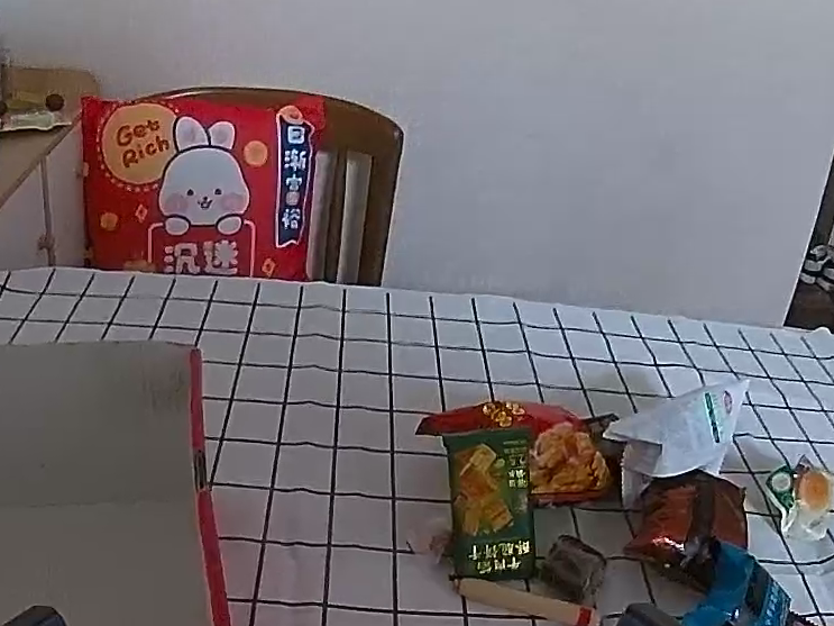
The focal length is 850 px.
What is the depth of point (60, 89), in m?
1.142
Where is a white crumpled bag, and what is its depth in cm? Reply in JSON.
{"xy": [684, 429], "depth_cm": 49.1}
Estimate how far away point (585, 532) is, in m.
0.502
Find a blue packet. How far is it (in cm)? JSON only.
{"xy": [744, 597], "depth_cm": 41.0}
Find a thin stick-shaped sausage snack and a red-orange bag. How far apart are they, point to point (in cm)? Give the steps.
Thin stick-shaped sausage snack: pixel (525, 602), depth ≈ 44.3 cm
Red-orange bag: pixel (549, 451), depth ≈ 48.6 cm
Gap in the image plane ≈ 8.3 cm
Depth gap = 48.6 − 44.3 = 4.3 cm
Total distance = √(gap in the image plane² + depth gap²) = √(8.3² + 4.3²) = 9.3 cm
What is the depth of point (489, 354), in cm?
67.0
